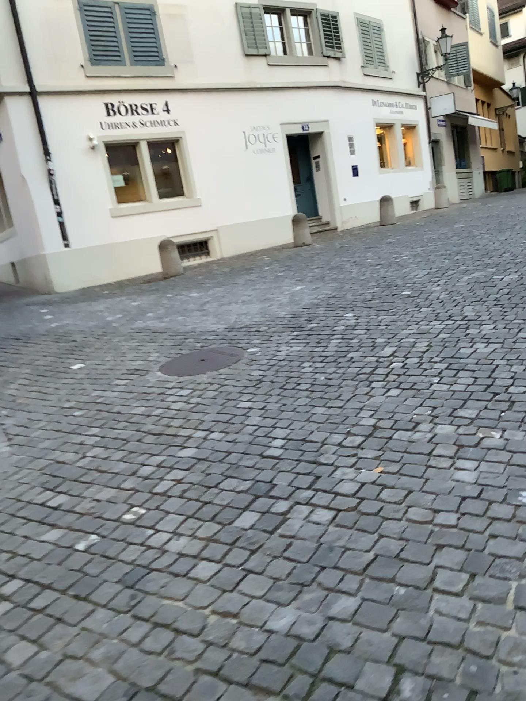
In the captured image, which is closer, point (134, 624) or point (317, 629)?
point (317, 629)

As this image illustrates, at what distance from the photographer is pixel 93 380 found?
4.98 metres

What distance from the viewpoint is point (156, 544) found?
7.96 feet

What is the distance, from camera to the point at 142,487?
296cm

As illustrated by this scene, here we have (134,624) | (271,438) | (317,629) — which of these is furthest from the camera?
(271,438)

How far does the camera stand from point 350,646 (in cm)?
171

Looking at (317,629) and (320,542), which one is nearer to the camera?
(317,629)

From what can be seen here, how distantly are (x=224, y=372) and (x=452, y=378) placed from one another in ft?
5.71

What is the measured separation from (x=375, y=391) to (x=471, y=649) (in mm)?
2029

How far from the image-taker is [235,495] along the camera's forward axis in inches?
106

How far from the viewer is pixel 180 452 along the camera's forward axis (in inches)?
130

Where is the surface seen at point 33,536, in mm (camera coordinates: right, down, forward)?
(-1060, 899, 2709)

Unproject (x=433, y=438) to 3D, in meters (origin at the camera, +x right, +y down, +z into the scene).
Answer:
(0.84, 0.47, 2.86)

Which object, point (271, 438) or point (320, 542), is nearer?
point (320, 542)

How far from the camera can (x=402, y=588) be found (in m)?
1.90

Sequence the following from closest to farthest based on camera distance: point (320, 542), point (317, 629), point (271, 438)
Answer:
point (317, 629) < point (320, 542) < point (271, 438)

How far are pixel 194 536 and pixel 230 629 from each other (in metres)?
0.59

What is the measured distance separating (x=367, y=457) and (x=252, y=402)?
117 centimetres

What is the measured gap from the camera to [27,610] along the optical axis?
2172 mm

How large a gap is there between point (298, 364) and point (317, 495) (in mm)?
1884

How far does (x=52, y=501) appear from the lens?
301cm

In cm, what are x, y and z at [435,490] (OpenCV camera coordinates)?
(72, 61, 242)

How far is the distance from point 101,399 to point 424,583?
3.12 m
